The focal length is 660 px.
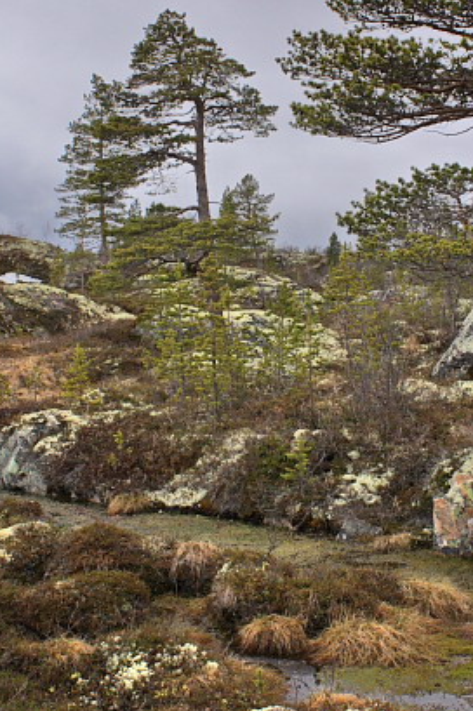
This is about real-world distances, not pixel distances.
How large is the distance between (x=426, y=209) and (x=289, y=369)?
12.1 metres

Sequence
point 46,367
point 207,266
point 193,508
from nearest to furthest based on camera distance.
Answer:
point 193,508
point 207,266
point 46,367

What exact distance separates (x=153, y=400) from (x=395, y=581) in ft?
40.6

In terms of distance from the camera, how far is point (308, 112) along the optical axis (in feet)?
35.9

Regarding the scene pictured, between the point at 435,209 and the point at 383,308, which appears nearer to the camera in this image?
the point at 435,209

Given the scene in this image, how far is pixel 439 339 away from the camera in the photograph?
24883 mm

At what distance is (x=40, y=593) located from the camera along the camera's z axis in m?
9.53

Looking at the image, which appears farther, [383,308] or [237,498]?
[383,308]

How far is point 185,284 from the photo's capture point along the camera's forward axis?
21676 mm

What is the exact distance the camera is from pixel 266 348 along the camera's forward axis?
2137 centimetres

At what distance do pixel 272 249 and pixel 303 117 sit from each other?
4359 centimetres

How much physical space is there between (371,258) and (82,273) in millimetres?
46955

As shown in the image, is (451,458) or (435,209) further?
(451,458)

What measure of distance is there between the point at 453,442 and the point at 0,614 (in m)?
10.1

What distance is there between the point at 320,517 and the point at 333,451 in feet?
6.94

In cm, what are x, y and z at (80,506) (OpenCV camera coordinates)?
(-370, 362, 1671)

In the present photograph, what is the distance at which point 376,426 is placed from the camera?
1653 cm

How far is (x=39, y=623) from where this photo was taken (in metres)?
8.90

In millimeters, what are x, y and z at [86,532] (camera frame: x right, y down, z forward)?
(-2612, 3112, 12230)

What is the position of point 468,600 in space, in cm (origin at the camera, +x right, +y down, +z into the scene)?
(357, 374, 996)

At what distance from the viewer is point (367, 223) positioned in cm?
1108

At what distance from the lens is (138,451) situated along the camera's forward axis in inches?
715

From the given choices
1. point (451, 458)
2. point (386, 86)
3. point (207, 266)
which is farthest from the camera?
point (207, 266)
